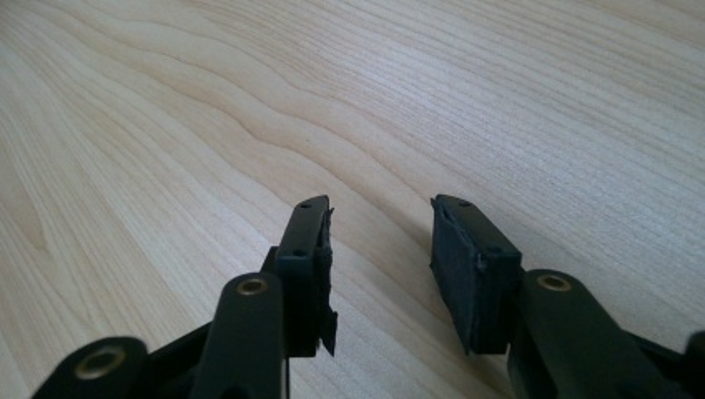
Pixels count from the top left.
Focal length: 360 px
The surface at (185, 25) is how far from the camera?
Maybe 18.5 centimeters.
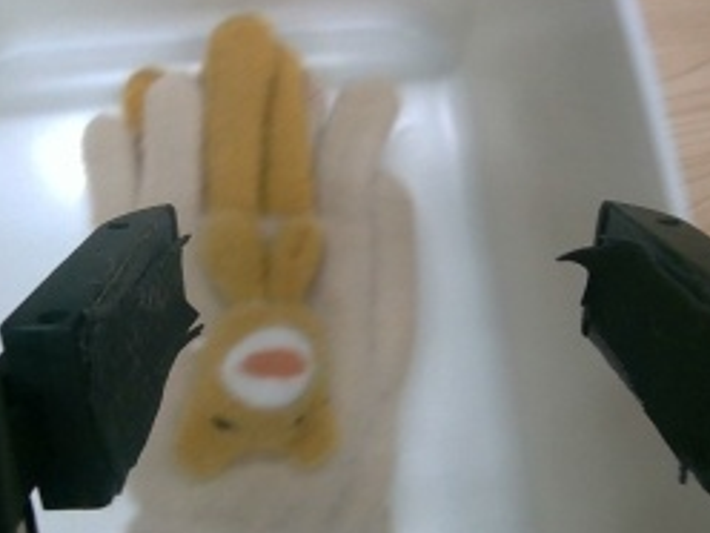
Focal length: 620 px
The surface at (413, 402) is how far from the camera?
Maybe 21.2 centimeters.
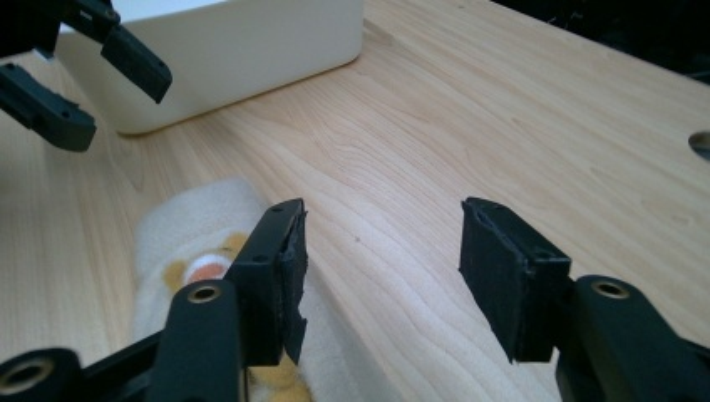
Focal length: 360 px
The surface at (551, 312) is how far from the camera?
Maybe 7.3 centimeters.
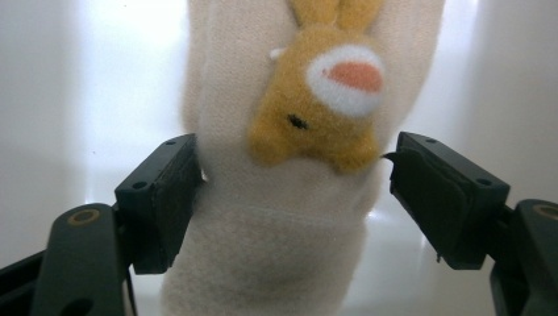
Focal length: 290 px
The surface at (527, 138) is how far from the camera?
Maybe 14.4 centimeters.
